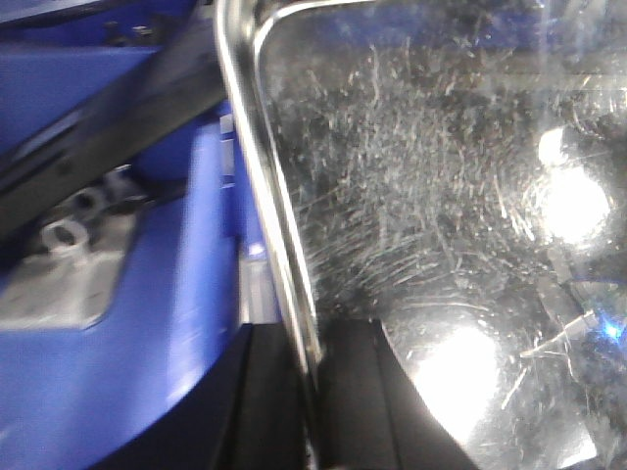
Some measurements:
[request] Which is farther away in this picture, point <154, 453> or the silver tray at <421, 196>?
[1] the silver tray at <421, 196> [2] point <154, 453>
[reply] [1]
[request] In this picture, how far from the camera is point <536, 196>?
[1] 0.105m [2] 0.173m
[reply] [2]
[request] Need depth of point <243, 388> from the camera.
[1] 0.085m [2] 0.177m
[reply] [1]
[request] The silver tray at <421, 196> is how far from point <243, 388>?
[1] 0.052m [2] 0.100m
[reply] [2]
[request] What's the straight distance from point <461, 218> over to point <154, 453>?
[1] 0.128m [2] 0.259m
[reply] [1]
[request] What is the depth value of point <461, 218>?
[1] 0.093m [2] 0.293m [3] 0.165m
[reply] [3]
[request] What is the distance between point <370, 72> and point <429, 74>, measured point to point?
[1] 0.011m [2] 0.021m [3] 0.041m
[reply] [2]
